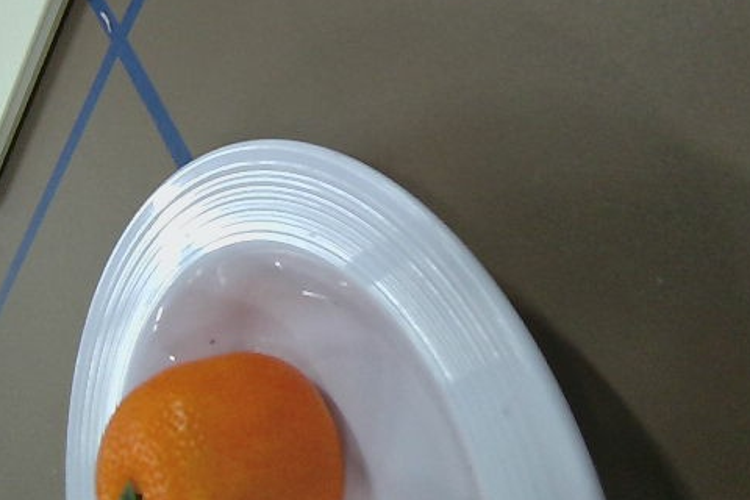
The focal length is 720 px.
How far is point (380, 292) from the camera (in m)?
0.177
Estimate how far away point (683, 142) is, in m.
0.159
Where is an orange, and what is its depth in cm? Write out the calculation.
Position in the image: (219, 460)
Opposite edges: (99, 453), (341, 453)
Span in pixels = 341 - 99 = 242 px
True span: about 6.4 cm
Depth = focal length * true span / span in pixels = 720 * 6.4 / 242 = 19.0 cm
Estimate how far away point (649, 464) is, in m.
0.160
